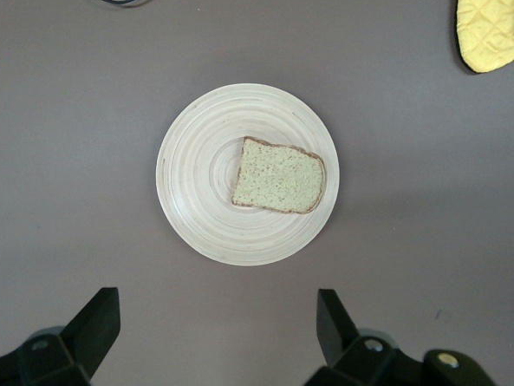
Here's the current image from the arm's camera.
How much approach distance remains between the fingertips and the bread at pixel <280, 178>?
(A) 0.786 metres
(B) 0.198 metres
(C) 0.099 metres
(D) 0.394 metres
(D) 0.394 metres

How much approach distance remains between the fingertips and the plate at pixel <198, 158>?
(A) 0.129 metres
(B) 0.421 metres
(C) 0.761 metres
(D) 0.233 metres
(B) 0.421 metres

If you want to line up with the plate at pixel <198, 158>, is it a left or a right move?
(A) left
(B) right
(A) left

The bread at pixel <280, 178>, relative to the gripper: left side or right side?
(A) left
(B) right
(B) right

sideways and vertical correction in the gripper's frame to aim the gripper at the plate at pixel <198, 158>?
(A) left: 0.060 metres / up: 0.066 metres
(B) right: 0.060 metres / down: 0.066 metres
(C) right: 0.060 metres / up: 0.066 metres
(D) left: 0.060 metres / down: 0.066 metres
(A) left: 0.060 metres / up: 0.066 metres

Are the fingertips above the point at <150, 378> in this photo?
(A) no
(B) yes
(B) yes

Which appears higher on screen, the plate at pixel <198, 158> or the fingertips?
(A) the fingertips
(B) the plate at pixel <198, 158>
(B) the plate at pixel <198, 158>

